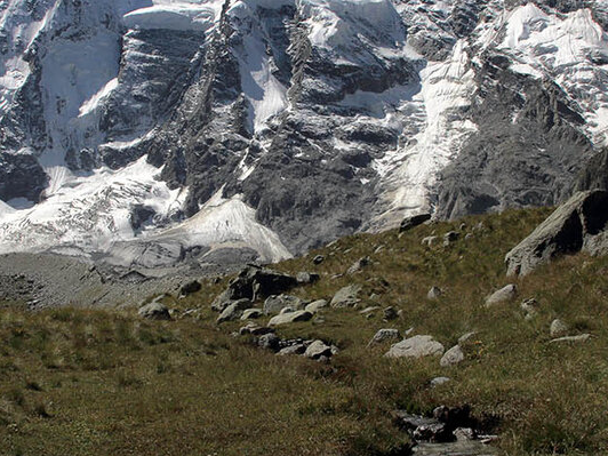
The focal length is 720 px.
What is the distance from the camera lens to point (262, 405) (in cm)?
2151

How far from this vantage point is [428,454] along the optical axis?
1834 cm

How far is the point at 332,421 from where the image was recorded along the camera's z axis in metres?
19.7

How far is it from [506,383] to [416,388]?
3.21 meters

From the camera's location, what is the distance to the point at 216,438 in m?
18.2

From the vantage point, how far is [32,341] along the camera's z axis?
28688 mm

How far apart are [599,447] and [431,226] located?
32.2 m

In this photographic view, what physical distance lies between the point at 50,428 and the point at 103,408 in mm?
2377

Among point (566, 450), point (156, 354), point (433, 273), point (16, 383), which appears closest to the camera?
point (566, 450)

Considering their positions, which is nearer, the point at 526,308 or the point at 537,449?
the point at 537,449

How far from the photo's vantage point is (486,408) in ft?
66.7

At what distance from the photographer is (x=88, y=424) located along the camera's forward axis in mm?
19038

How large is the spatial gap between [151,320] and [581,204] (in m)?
21.7

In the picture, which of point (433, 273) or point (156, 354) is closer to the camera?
point (156, 354)

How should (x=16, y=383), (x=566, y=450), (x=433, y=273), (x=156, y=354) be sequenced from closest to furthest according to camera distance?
1. (x=566, y=450)
2. (x=16, y=383)
3. (x=156, y=354)
4. (x=433, y=273)

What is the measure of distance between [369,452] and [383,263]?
25207 millimetres

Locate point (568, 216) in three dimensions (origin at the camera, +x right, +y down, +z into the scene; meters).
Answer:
(11.24, -0.48, 31.10)

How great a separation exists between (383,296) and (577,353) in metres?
16.7

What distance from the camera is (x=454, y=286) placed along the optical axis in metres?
33.6

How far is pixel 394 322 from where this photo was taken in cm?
3237

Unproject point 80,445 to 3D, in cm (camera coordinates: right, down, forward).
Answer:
(-541, 526, 1731)

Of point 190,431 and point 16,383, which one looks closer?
point 190,431

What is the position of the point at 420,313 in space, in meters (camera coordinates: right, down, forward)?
(5.04, 3.75, 31.69)
